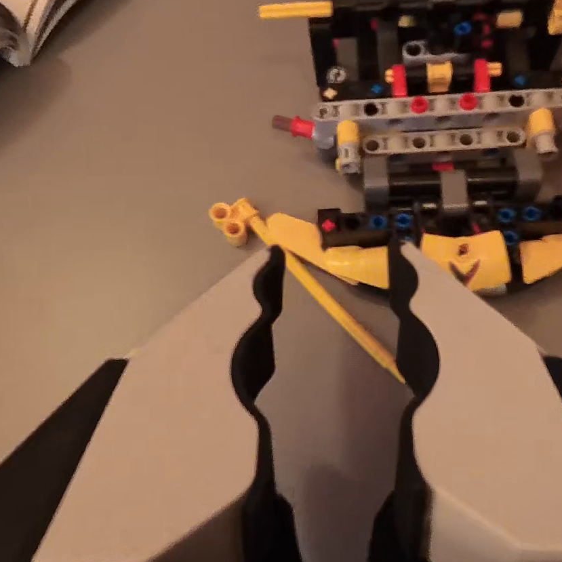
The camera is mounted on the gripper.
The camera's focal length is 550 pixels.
(1) Estimate depth: point (153, 219).
A: 21.1 cm
B: 11.7 cm
C: 38.1 cm
D: 6.5 cm
Solution: A
(2) Say the depth of point (39, 272).
A: 21.0 cm
B: 11.4 cm
Solution: A
(3) At what distance from the camera does point (72, 493) appear?
A: 7.3 cm
B: 2.1 cm
C: 3.9 cm
Solution: A
